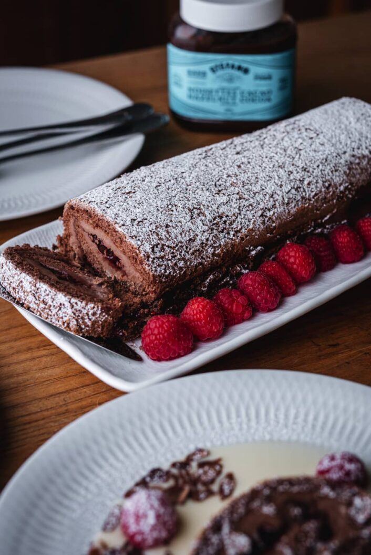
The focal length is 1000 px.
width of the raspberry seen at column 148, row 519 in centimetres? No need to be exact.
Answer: 2 cm
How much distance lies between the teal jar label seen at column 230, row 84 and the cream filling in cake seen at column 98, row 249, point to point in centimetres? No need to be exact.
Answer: 16 cm
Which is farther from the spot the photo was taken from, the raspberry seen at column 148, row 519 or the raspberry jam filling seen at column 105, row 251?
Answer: the raspberry jam filling
